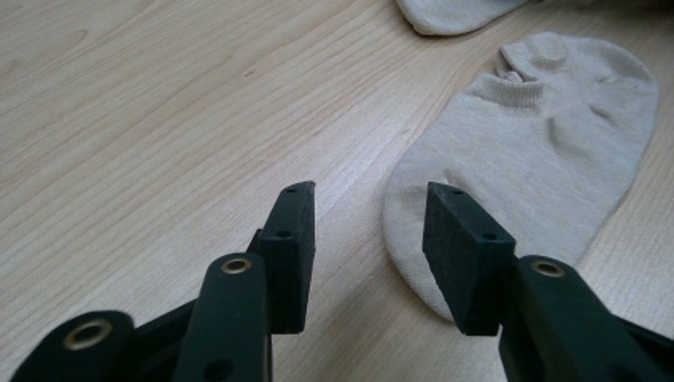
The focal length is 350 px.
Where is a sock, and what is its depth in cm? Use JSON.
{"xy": [534, 140], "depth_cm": 16.4}
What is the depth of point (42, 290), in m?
0.136
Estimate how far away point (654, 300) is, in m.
0.129
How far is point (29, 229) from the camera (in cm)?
15.0
